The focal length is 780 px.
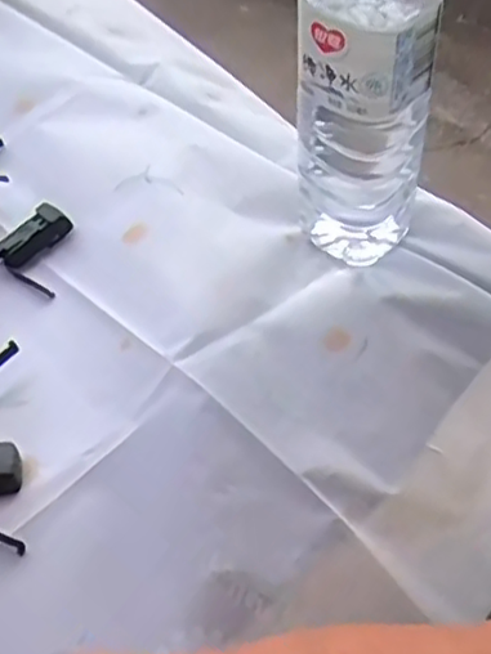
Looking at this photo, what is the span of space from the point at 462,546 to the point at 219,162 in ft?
0.897

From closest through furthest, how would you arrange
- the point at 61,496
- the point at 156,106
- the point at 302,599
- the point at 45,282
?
the point at 302,599
the point at 61,496
the point at 45,282
the point at 156,106

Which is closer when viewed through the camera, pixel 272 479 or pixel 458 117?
pixel 272 479

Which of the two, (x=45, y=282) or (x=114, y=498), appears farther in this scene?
(x=45, y=282)

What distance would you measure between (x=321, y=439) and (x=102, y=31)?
0.415m

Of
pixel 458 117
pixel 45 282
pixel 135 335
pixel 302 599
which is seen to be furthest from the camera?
pixel 458 117

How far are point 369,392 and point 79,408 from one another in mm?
142

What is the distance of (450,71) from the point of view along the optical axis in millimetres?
1683

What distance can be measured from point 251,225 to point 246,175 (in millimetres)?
43

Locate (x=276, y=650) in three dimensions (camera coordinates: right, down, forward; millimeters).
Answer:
(10, 104, 252)

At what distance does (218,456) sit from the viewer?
35.3 cm

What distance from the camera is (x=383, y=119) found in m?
0.371

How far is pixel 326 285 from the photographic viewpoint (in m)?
0.437

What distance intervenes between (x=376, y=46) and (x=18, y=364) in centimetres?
23.5

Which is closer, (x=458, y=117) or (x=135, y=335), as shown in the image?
(x=135, y=335)

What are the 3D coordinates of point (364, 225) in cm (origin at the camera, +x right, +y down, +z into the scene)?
(7.2, -6.1, 46.9)

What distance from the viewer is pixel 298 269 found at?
450mm

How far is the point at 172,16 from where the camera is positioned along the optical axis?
206.7cm

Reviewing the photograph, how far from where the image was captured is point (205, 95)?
1.856 feet

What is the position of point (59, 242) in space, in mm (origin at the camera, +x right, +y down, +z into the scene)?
(-109, -50, 467)

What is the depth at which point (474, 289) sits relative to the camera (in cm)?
42.4

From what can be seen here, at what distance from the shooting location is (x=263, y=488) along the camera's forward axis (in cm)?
34.4

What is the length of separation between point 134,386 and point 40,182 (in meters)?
0.182
